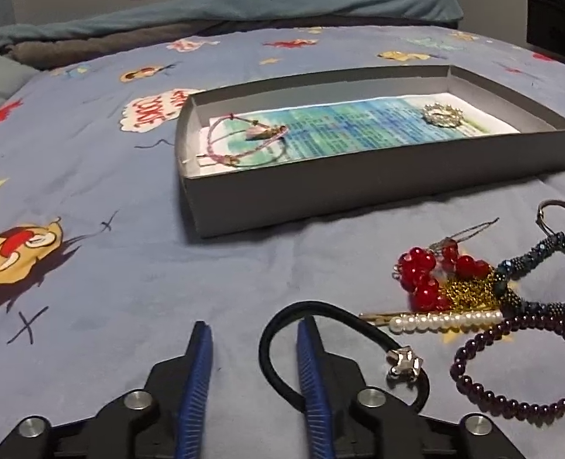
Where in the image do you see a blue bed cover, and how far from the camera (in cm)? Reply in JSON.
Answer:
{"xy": [81, 185], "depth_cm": 25.1}

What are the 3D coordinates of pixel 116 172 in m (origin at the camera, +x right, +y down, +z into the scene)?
(-0.130, -0.046, 0.260)

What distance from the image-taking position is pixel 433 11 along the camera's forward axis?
3.545 feet

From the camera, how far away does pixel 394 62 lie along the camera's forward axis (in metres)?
0.532

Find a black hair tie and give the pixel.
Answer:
(286, 319)

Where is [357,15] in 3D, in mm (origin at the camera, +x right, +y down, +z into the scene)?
(270, -737, 1068)

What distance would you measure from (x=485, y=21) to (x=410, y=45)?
1.638m

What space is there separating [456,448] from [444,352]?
63mm

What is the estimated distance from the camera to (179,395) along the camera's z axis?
8.1cm

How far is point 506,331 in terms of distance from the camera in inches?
4.98

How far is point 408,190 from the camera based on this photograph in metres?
0.194

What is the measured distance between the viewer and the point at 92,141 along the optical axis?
325 millimetres

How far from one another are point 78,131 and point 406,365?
0.404m

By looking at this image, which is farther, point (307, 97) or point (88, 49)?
point (88, 49)

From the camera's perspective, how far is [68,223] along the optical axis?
207 millimetres

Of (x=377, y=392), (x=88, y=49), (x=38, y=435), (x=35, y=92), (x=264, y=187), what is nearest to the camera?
(x=38, y=435)

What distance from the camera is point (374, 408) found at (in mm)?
73

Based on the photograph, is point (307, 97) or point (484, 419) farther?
point (307, 97)

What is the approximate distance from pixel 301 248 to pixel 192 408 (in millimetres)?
101
